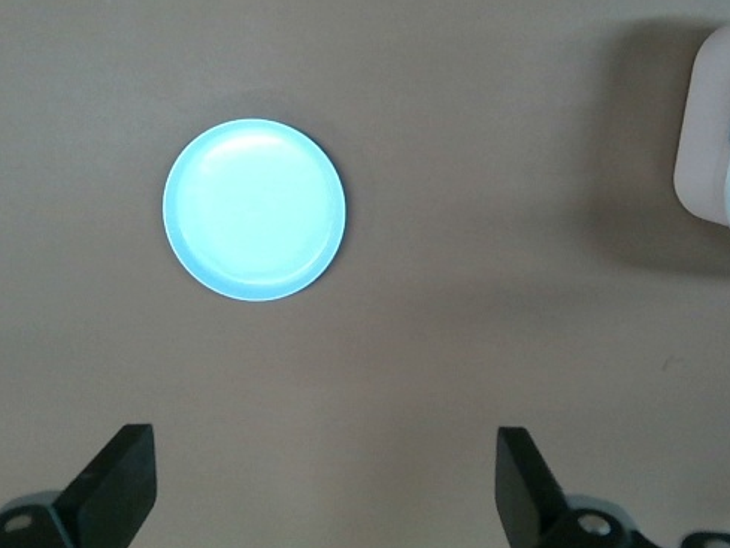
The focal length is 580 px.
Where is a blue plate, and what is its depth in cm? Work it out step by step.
Location: (256, 211)
Edges: (163, 210), (344, 210)
Size in the image = 344 − 163 = 181 px
Real size ≈ 18.6 cm
Depth = focal length × real size ÷ size in the image = 580 × 18.6 ÷ 181 = 59.6 cm
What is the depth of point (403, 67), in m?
0.581
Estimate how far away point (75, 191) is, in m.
0.602
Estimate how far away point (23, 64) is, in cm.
58.1
